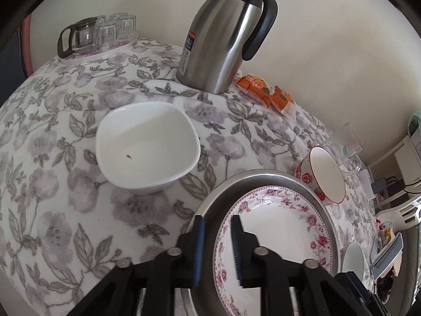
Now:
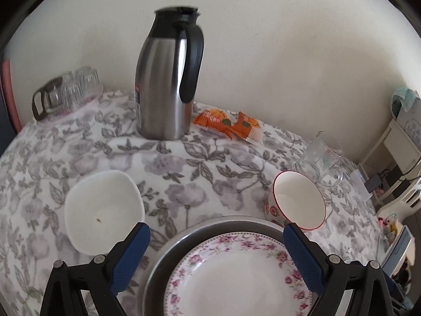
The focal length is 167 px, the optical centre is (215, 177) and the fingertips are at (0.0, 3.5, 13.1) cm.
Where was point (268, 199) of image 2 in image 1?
[301, 167]
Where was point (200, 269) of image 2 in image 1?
[245, 218]
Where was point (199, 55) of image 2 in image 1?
[271, 21]
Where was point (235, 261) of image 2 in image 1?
[274, 217]
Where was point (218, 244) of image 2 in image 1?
[264, 195]
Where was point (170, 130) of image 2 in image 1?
[212, 85]
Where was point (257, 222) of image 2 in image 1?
[297, 182]
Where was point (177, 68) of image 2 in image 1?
[239, 28]
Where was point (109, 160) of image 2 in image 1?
[148, 98]
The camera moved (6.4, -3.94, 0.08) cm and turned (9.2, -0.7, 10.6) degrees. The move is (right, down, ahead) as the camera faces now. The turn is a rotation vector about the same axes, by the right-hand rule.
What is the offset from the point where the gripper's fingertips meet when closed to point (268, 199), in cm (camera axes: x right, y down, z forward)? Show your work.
Same point in image 1: (301, 167)
Lens distortion: too large to triangulate
Depth by eye ≈ 26.0 cm
Right of the camera ≈ 8.6 cm
Down from the camera ≈ 3.5 cm
From the fingertips = (right, down, depth) - fingertips = (8.6, 3.5, 26.0) - (0.0, 3.5, 13.1) = (8.6, 0.0, 12.9) cm
Between the fingers? no
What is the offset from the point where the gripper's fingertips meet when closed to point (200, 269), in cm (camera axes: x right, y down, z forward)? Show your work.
Same point in image 1: (245, 218)
Lens distortion: large, but it has little effect on this depth
With the camera's turn undone = (245, 218) rotated by (-9.2, 0.7, -10.6) degrees = (259, 241)
Parallax in x = 259 - 200 = 59 px
Pixels from centre = 259 - 215 = 44 px
Depth = (focal length * move right - pixels from centre * move ahead) / parallax = (167 * 6.4 - 44 * 0.08) / 59 = (1068.8 - 3.52) / 59 = 1065.28 / 59 = 18.1 cm
Right of the camera ≈ -1.9 cm
Down from the camera ≈ 11.3 cm
From the fingertips = (right, down, depth) - fingertips = (-1.9, 11.3, 18.1) - (0.0, 3.5, 13.1) = (-1.9, 7.8, 5.0) cm
Between the fingers? no
